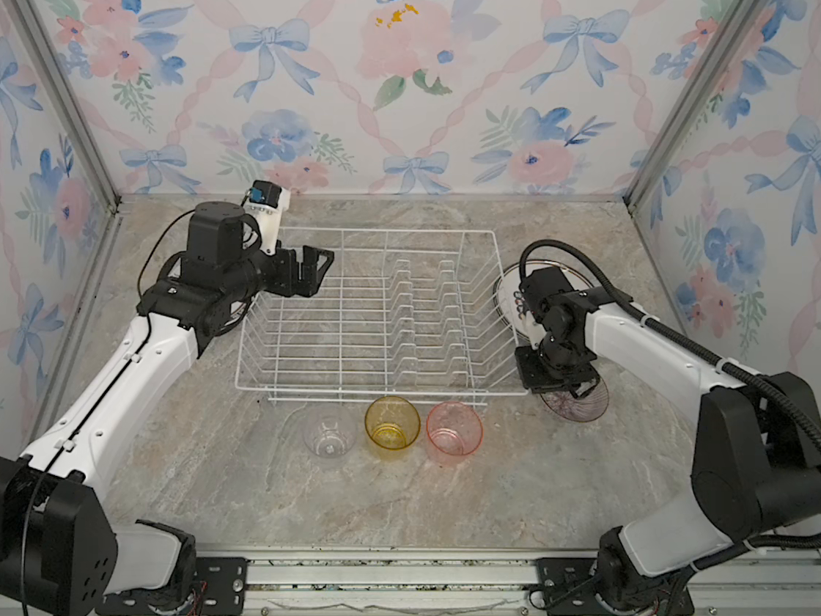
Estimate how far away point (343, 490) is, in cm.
84.1
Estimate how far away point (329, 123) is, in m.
1.121
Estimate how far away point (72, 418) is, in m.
0.459
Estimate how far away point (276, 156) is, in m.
1.181
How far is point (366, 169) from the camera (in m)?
1.212
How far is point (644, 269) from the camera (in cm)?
111.1
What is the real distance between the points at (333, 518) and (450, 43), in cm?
82.0
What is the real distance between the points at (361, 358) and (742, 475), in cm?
60.5
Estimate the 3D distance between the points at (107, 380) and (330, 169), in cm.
80.3
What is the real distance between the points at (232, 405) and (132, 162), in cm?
58.9
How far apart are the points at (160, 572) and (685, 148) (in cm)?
116.9
